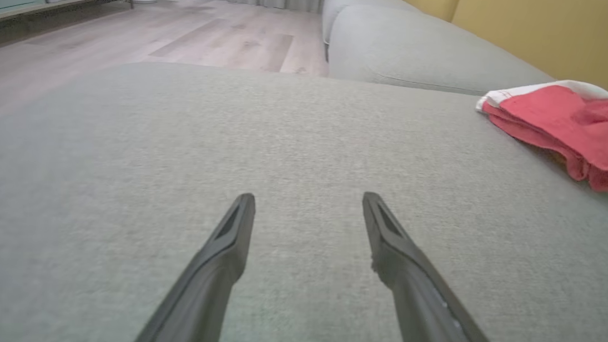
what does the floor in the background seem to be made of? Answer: it looks like pale wood or wood-look planks.
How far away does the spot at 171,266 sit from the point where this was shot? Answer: Roughly 13.9 centimeters from the viewpoint.
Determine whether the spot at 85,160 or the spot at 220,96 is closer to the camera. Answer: The spot at 85,160, by the look of it.
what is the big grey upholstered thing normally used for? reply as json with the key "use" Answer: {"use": "sitting or lounging on"}
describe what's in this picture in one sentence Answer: two dark gripper fingers reach out over a grey cushioned surface, with a folded red and white cloth on the right, a yellow cushion or backrest behind it and a wood-look floor in the background.
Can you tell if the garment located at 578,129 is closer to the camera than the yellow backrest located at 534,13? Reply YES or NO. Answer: YES
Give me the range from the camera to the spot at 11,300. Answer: I'd say 12.0 centimeters.
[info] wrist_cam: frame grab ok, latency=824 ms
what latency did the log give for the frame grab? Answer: the log gives a latency of 824 ms.
